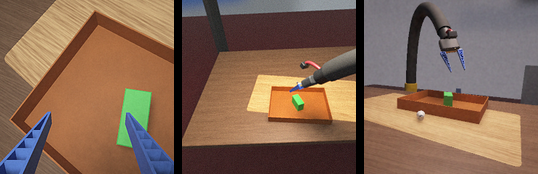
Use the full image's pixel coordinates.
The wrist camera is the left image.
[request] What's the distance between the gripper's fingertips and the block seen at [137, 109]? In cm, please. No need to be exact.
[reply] approximately 11 cm
